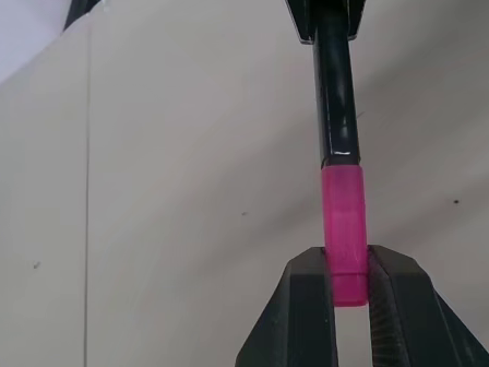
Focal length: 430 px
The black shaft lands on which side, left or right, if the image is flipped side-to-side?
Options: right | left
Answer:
left
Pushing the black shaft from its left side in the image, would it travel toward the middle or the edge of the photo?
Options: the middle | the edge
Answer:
the edge
